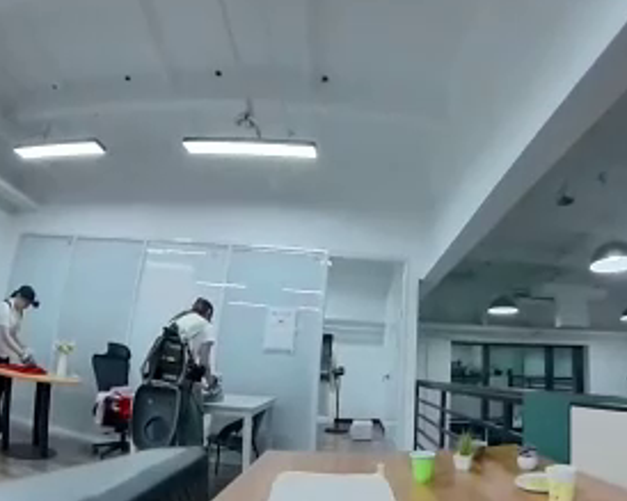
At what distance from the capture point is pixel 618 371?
4281 millimetres

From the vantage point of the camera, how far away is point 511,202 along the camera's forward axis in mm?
1982

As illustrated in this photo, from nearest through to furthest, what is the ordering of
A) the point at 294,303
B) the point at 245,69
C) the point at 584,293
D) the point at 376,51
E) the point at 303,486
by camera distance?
the point at 303,486 < the point at 376,51 < the point at 245,69 < the point at 294,303 < the point at 584,293

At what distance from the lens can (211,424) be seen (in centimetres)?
345.0

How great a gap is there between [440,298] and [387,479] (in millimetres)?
4890

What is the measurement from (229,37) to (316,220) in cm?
218.3

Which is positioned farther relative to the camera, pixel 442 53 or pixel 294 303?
pixel 294 303

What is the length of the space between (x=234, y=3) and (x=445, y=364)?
5.455 metres

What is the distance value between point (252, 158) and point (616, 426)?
4493mm

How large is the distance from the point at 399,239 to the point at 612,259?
242.6cm

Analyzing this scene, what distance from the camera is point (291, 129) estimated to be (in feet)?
12.953

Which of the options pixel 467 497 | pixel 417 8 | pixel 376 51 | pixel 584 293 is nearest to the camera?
pixel 467 497

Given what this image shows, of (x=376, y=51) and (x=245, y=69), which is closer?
(x=376, y=51)

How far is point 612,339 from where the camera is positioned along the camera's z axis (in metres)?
4.491

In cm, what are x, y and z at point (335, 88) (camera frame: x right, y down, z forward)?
(16.8, -171.4, 355.9)

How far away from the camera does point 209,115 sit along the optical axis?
3902mm

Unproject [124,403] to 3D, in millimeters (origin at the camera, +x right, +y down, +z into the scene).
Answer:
(-1969, 1455, 3267)

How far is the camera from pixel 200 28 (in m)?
3.081

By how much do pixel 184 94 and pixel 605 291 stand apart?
22.723 feet

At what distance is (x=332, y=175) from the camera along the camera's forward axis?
442.2cm

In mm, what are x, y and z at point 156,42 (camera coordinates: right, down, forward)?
(-1640, -2044, 3267)

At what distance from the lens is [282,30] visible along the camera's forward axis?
299.7cm

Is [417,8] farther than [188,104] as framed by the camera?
No
